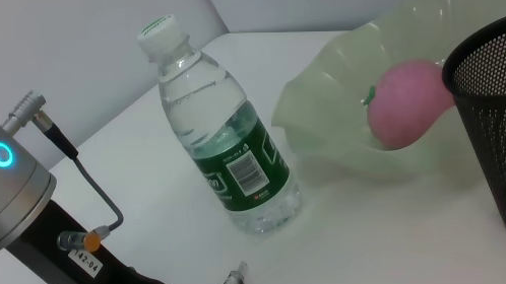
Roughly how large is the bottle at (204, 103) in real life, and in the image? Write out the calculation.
Actual size: about 17.8 cm
Edge pixels: (156, 20), (276, 227)
Apparent size = sqrt((276 - 156)^2 + (227 - 20)^2) = 239 px
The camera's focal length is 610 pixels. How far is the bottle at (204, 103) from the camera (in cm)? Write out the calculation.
Distance from the camera = focal length * actual size / apparent size = 610 * 17.8 / 239 = 45.4 cm
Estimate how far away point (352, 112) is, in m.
0.524
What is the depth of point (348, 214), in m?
0.442
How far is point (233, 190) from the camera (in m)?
0.452
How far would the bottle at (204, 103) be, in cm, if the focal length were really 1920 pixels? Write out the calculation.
Distance from the camera = focal length * actual size / apparent size = 1920 * 17.8 / 239 = 143.0 cm
